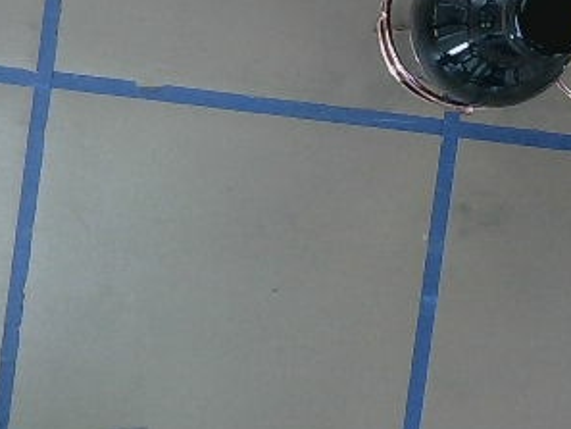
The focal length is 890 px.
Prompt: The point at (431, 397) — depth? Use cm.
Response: 54.4 cm

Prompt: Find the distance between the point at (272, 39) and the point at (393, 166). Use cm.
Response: 10.5 cm

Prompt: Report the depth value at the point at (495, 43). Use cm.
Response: 32.5 cm

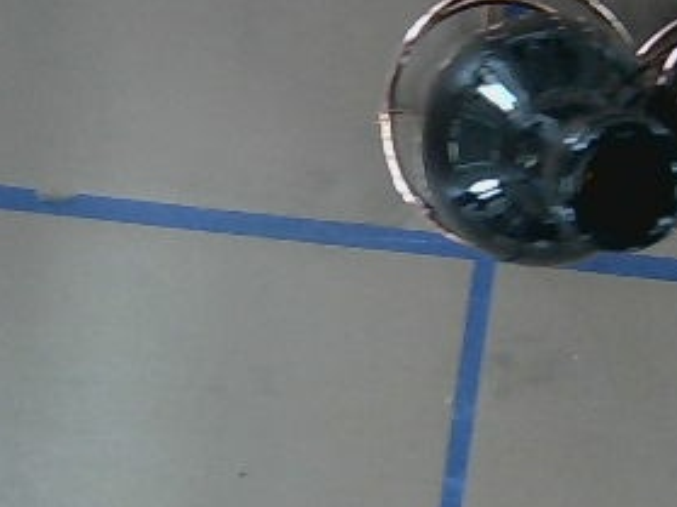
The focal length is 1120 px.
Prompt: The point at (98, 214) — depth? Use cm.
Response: 47.7 cm

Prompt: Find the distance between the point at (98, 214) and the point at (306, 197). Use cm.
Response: 8.7 cm

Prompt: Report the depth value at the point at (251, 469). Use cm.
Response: 48.8 cm

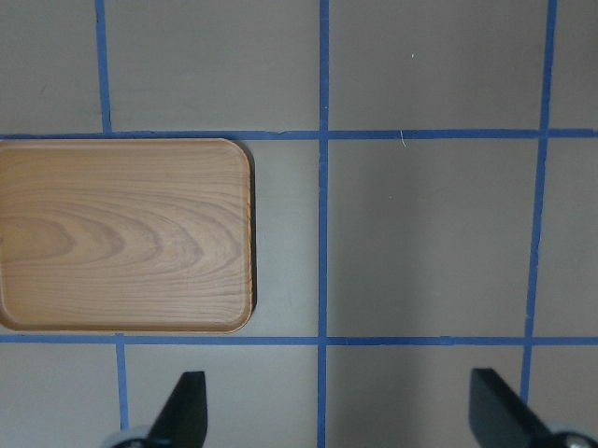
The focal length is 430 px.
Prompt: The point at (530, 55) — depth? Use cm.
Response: 46.4 cm

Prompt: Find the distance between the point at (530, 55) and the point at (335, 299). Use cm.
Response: 34.2 cm

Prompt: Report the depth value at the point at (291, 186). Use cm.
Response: 48.8 cm

